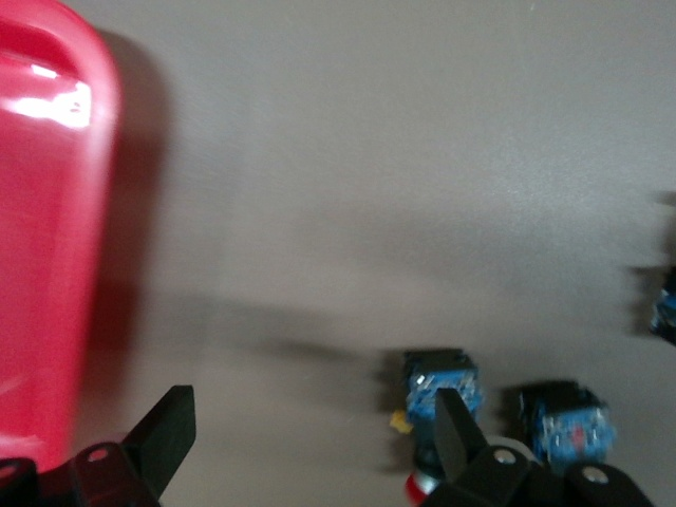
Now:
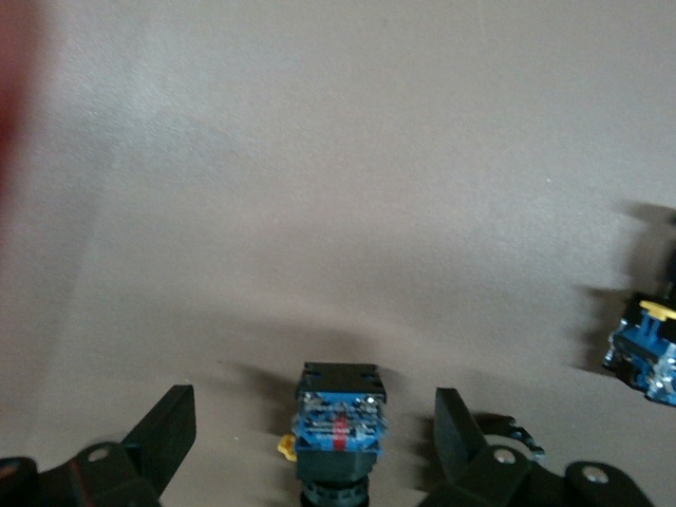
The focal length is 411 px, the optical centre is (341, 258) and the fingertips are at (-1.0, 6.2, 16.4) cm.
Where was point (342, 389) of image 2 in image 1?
[443, 369]
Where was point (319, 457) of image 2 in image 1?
[429, 427]
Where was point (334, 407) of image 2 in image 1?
[439, 385]
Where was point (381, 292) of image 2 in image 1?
[459, 288]
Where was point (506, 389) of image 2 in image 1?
[570, 357]
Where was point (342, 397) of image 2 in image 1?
[446, 376]
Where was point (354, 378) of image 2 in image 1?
[449, 361]
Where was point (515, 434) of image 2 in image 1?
[580, 396]
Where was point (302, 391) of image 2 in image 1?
[412, 375]
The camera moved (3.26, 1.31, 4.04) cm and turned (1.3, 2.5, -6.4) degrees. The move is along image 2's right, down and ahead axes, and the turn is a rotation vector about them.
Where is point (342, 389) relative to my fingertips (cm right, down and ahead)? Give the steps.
Same point in image 1: (443, 369)
Lens distortion: small
Corrected for the turn = (443, 369) rotated by (-1.3, -2.5, 6.4) degrees = (411, 388)
Shift in x = 411 - 342 = 69 px
Pixels from centre = 411 - 341 = 70 px
Depth = (focal length * move right - pixels from centre * move ahead) / shift = (411 * 3.26 - 70 * 4.04) / 69 = (1339.86 - 282.8) / 69 = 1057.06 / 69 = 15.3 cm
Right of the camera = (x - centre x) * depth / focal length = (342 - 341) * 15.3 / 411 = 0.0 cm
Down from the camera = (y - centre y) * depth / focal length = (389 - 258) * 15.3 / 411 = 4.9 cm
Offset = (right, down, depth) - fingertips = (0.0, 4.9, 15.3) - (-1.0, 6.2, 16.4) = (1.0, -1.3, -1.1) cm
Would the fingertips close on that exact spot? maybe
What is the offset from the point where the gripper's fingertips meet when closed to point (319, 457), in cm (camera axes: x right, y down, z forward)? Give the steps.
Same point in image 1: (429, 427)
Lens distortion: small
Corrected for the turn = (429, 427) rotated by (-1.3, -2.5, 6.4) degrees = (391, 445)
Shift in x = 391 - 319 = 72 px
Pixels from centre = 391 - 341 = 50 px
Depth = (focal length * move right - pixels from centre * move ahead) / shift = (411 * 3.26 - 50 * 4.04) / 72 = (1339.86 - 202) / 72 = 1137.86 / 72 = 15.8 cm
Right of the camera = (x - centre x) * depth / focal length = (319 - 341) * 15.8 / 411 = -0.8 cm
Down from the camera = (y - centre y) * depth / focal length = (457 - 258) * 15.8 / 411 = 7.7 cm
Offset = (right, down, depth) - fingertips = (-0.8, 7.7, 15.8) - (-1.0, 6.2, 16.4) = (0.2, 1.5, -0.6) cm
Would the fingertips close on that exact spot? maybe
